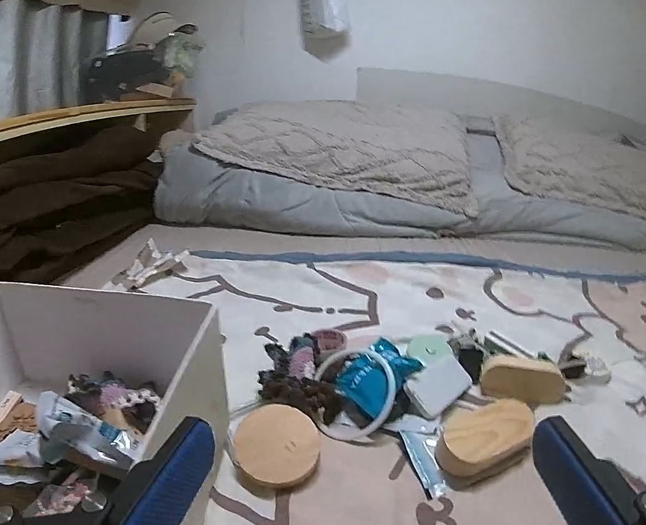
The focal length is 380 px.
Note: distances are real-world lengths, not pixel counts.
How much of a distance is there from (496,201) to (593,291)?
1.238ft

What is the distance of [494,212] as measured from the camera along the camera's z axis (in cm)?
82.6

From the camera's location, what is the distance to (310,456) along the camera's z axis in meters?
0.253

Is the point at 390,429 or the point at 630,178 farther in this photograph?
the point at 630,178

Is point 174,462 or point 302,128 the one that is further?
point 302,128

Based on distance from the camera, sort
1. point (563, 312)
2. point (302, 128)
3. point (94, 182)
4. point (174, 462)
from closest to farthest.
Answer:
point (174, 462) < point (563, 312) < point (94, 182) < point (302, 128)

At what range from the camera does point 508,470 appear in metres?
0.238

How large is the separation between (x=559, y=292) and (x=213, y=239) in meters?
0.669

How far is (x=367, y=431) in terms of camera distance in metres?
0.279

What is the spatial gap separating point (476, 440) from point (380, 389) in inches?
3.49

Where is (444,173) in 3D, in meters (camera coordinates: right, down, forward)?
(0.278, -0.214, 0.848)

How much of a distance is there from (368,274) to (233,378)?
0.260m

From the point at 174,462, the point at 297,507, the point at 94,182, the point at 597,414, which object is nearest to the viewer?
the point at 174,462

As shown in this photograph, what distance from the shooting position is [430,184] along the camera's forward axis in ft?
2.762

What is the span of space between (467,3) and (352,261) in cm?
105.4

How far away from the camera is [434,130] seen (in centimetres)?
96.2

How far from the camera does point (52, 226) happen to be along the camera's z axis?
53.7 centimetres

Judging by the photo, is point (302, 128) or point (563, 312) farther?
point (302, 128)

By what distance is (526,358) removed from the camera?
1.072 feet

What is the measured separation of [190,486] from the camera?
87mm

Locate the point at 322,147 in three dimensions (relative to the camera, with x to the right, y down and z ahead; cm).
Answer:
(-0.6, -27.2, 87.7)

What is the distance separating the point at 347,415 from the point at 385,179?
63.7 centimetres

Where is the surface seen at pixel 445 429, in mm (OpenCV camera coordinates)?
(89, 122, 251)
